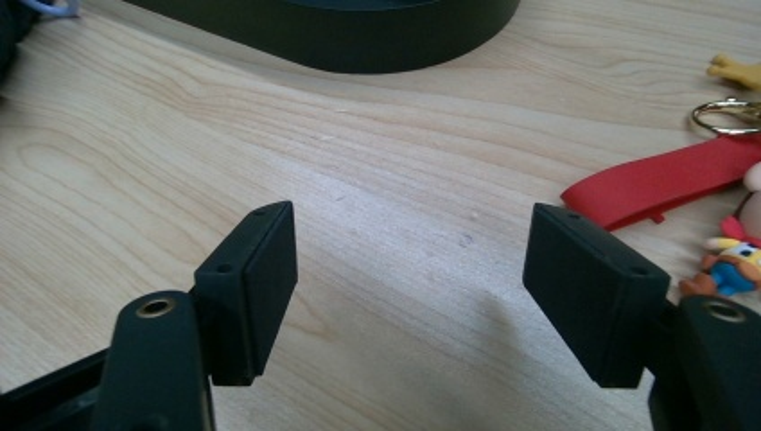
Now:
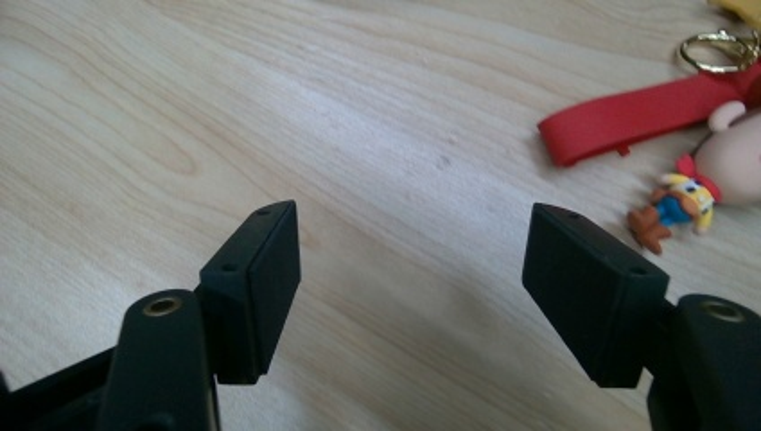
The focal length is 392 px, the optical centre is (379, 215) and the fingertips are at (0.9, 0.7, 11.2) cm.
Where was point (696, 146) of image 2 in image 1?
[736, 208]
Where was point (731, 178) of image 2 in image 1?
out of view
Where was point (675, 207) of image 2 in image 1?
[733, 273]
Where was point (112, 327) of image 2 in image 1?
out of view
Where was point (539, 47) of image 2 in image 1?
[549, 124]
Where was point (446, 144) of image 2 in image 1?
[467, 221]
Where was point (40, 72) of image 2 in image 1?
[66, 174]
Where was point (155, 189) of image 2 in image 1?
[164, 281]
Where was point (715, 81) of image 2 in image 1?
[737, 143]
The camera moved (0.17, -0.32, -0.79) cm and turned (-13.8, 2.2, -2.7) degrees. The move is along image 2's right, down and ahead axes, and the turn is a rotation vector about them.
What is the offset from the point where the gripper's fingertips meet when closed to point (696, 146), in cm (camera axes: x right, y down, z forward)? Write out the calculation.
In image 1: (736, 208)
Lens distortion: small
Corrected for the turn = (736, 208) rotated by (13.8, -2.2, 2.7) degrees = (721, 130)
Shift in x = 721 - 696 = 25 px
Pixels from centre = 721 - 379 = 342 px
Depth = (focal length * move right - pixels from centre * move ahead) / shift = (392 * 0.17 - 342 * (-0.79)) / 25 = (66.64 - (-270.18)) / 25 = 336.82 / 25 = 13.5 cm
Right of the camera = (x - centre x) * depth / focal length = (696 - 379) * 13.5 / 392 = 10.9 cm
Down from the camera = (y - centre y) * depth / focal length = (146 - 215) * 13.5 / 392 = -2.4 cm
From the fingertips = (right, down, depth) - fingertips = (10.9, -2.4, 13.5) - (0.9, 0.7, 11.2) = (10.0, -3.1, 2.3) cm
Would closing now pinch that exact spot? no
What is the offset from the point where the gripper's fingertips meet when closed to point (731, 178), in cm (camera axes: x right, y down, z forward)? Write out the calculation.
In image 1: out of view, so can't triangulate
Depth by eye ≈ 11.8 cm
Right of the camera = (x - centre x) * depth / focal length = (731 - 379) * 11.8 / 392 = 10.6 cm
Down from the camera = (y - centre y) * depth / focal length = (178 - 215) * 11.8 / 392 = -1.1 cm
From the fingertips = (right, down, depth) - fingertips = (10.6, -1.1, 11.8) - (0.9, 0.7, 11.2) = (9.7, -1.8, 0.6) cm
Would closing now pinch that exact spot? no
